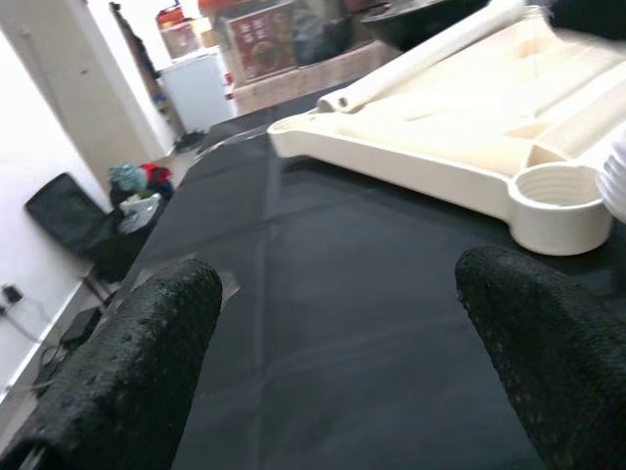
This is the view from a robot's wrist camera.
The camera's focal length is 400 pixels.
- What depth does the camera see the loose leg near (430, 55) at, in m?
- Around 0.495 m
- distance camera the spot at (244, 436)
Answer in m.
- Around 0.193 m
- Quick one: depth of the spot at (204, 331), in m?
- Around 0.087 m
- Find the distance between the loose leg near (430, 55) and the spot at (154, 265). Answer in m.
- Around 0.404 m
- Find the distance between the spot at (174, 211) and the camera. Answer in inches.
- Around 19.0 in
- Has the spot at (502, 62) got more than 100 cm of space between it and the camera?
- No
